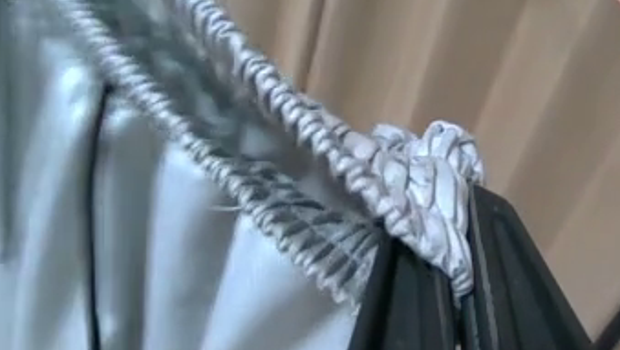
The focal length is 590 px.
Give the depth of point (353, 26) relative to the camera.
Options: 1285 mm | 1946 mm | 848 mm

848 mm

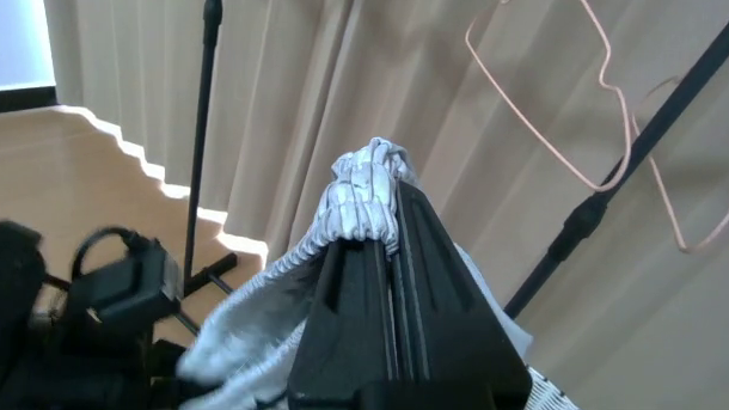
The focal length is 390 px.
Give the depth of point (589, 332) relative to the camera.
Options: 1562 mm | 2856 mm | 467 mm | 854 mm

854 mm

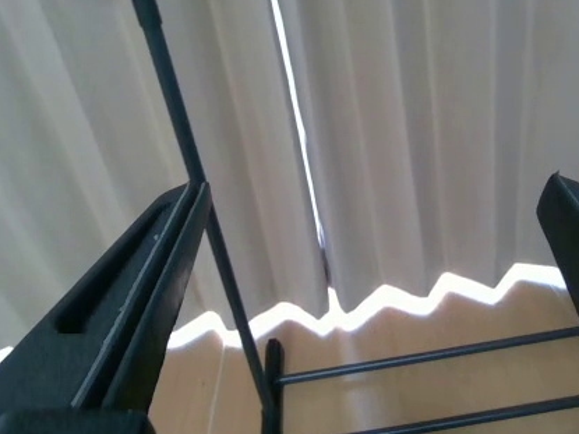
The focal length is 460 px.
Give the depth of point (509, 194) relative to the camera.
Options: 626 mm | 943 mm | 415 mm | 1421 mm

943 mm

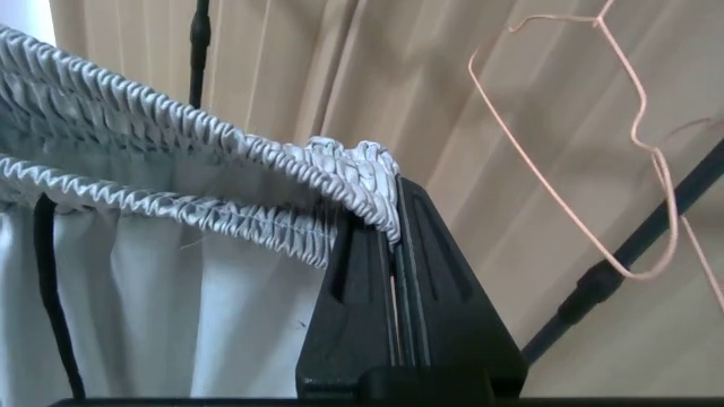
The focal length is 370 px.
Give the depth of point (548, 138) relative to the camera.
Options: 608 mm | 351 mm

608 mm

